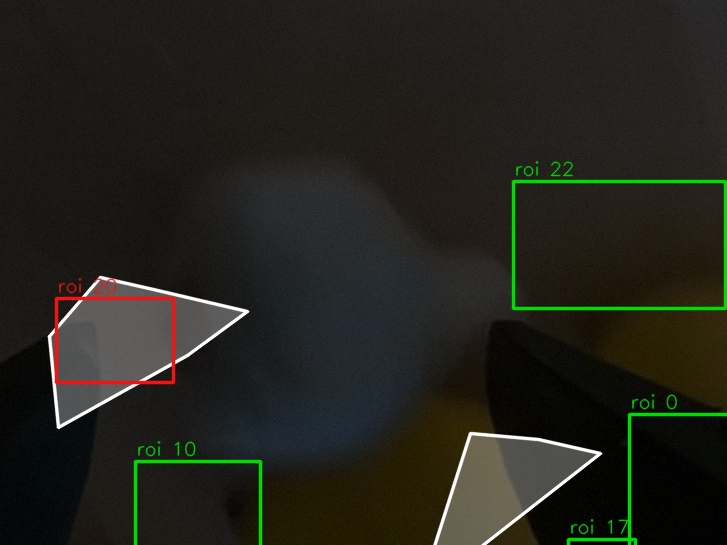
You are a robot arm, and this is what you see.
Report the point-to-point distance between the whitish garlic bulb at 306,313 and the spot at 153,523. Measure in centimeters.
8.2 centimeters
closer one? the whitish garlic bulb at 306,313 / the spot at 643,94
the whitish garlic bulb at 306,313
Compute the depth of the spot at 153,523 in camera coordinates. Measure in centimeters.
15.5 centimeters
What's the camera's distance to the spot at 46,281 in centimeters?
12.8 centimeters
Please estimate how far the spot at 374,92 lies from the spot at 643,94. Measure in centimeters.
4.7 centimeters
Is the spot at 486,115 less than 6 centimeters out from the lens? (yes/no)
no
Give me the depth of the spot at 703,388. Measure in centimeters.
13.4 centimeters
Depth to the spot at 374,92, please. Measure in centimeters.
12.6 centimeters
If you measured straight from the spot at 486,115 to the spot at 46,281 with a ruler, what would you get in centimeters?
8.4 centimeters
